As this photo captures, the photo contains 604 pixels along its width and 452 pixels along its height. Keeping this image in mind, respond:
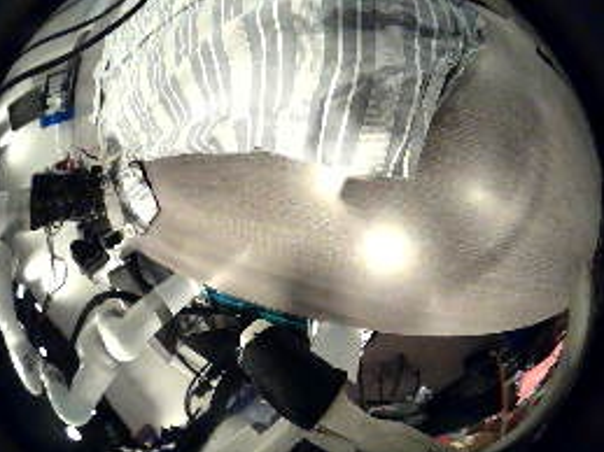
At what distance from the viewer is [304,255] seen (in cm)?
18.7

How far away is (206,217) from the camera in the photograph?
21.5 centimetres

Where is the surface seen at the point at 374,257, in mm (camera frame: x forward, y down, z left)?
(162, 30, -70)

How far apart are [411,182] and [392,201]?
0.021 m

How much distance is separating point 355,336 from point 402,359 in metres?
1.715

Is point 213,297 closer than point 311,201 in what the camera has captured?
No

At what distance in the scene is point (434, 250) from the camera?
139mm

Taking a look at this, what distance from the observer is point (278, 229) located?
0.184 m

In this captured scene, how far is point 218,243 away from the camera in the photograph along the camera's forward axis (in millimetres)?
227

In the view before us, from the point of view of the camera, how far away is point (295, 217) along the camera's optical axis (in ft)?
0.564

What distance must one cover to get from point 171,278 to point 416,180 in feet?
1.935

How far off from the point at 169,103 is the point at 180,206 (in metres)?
0.143

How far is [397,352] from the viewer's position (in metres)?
1.278

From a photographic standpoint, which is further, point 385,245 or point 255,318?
point 255,318

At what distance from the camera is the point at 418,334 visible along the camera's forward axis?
181 millimetres

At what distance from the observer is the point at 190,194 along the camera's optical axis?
0.680ft

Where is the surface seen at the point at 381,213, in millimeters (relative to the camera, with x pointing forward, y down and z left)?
(144, -11, -67)

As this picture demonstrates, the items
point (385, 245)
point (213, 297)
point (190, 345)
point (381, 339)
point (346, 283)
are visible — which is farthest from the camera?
point (381, 339)

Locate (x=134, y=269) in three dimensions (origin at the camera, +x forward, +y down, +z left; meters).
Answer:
(1.113, 0.374, 1.477)

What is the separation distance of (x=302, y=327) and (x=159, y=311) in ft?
1.233

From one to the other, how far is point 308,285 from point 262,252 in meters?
0.068

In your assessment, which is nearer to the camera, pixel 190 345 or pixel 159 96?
pixel 159 96

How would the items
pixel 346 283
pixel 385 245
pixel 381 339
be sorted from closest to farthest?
1. pixel 385 245
2. pixel 346 283
3. pixel 381 339
